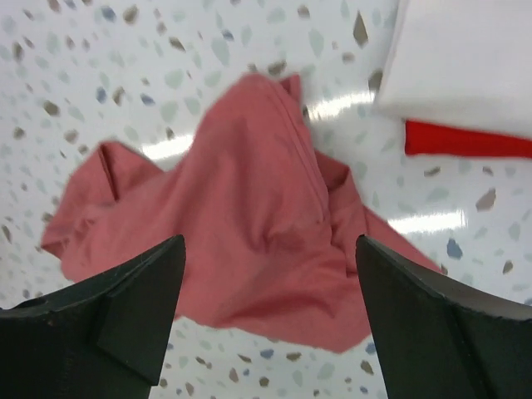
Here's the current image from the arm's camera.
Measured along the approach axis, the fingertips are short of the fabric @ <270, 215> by 98 millimetres.
